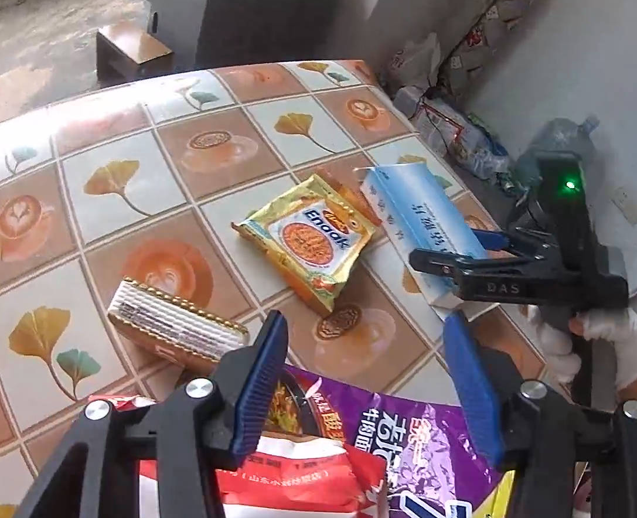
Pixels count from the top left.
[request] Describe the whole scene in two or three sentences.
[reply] Several packaged goods lie on a table covered in a tile pattern of leaves and coffee cups. Black gripper jaws with blue pads reach in from the bottom, and another black gripper on the right is at a blue and white package. Behind the table are a grey wall, a large clear plastic bottle and some bags on the floor.
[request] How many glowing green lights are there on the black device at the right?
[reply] One
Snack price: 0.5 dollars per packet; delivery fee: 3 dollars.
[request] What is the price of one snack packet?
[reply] 0.5 dollars
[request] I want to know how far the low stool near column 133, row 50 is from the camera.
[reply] 794 millimetres
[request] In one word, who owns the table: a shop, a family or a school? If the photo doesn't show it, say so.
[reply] Unknown
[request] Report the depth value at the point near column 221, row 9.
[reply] 755 millimetres
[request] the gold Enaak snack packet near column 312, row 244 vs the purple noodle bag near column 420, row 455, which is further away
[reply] The gold Enaak snack packet
